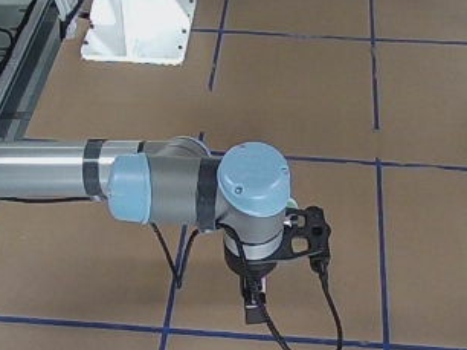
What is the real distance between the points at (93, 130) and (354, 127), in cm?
60.0
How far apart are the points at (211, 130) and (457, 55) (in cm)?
66.1
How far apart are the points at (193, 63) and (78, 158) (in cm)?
74.7
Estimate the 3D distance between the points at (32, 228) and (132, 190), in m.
0.660
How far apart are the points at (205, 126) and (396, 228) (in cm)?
48.8
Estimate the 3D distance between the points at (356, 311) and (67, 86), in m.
0.864
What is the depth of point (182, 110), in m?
1.324
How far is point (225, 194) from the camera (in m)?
0.587
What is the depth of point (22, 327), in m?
1.028
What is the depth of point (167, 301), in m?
1.057
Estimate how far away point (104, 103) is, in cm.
134.6
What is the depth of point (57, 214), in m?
1.162
